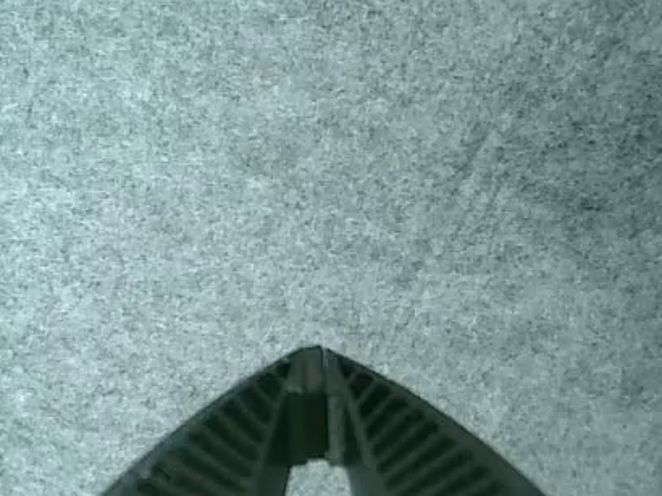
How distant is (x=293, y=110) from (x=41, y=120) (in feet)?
0.281

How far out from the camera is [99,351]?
10.36 inches

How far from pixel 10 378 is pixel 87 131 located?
0.094 m

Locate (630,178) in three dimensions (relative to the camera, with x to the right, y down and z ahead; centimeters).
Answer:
(9.8, -2.3, 23.5)

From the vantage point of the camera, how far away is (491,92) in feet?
0.772

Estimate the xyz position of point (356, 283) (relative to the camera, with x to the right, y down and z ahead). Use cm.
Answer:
(0.9, 1.2, 24.9)

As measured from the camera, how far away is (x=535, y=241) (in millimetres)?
241

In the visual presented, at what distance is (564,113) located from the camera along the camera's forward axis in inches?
9.21

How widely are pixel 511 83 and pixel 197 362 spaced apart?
143 millimetres

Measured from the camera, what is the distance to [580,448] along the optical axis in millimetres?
249

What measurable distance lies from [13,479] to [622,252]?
23.1 centimetres

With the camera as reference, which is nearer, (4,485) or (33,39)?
(33,39)

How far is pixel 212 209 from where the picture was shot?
9.88 inches

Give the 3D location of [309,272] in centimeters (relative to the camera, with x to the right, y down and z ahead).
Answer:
(-0.7, 0.8, 25.0)

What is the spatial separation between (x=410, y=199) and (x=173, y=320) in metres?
0.093

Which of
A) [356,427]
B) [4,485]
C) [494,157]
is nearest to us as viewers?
[356,427]

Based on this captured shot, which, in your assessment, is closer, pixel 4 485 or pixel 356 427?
pixel 356 427

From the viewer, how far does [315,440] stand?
120 millimetres

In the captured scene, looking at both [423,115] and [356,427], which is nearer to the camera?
[356,427]

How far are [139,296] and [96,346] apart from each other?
2.5 cm

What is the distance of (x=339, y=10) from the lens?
236 mm

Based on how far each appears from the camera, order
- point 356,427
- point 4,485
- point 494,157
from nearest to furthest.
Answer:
point 356,427 < point 494,157 < point 4,485

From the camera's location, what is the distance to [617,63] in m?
0.229
